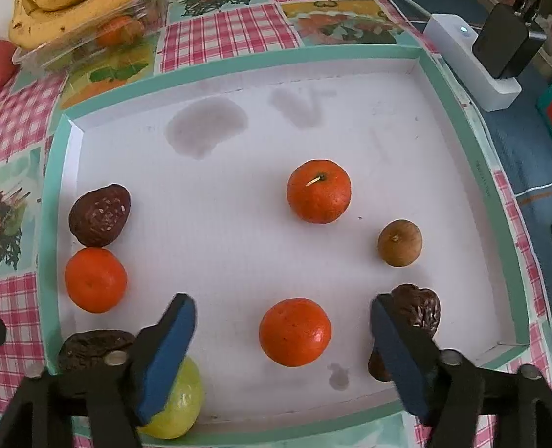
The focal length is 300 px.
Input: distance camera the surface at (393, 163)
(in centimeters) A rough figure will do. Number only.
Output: 19
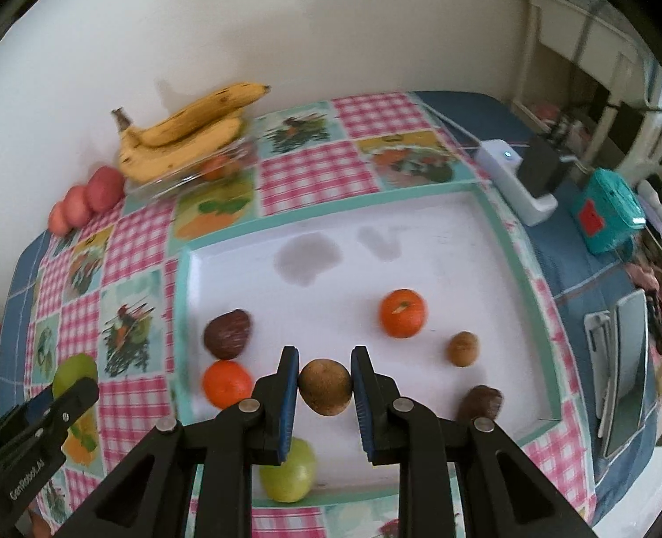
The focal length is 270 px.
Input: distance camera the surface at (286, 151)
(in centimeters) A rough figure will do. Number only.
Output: 33
